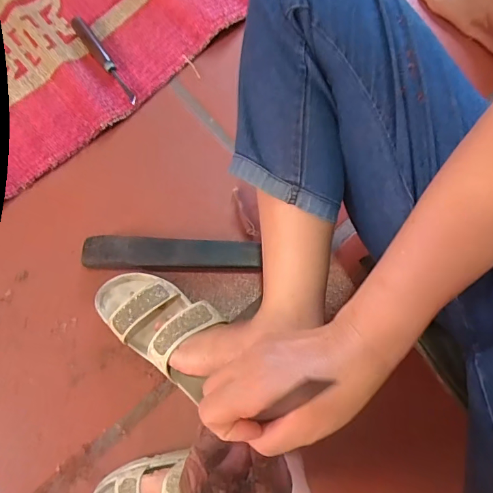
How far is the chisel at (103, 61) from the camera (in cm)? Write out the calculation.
Opposite edges: (74, 17), (135, 105)
Physical span ≈ 16.1 cm
Span in pixels = √((135 − 74)² + (105 − 17)²) = 107 px
Focal length ≈ 410 px
Depth = focal length × physical span ÷ span in pixels = 410 × 16.1 ÷ 107 = 61.7 cm
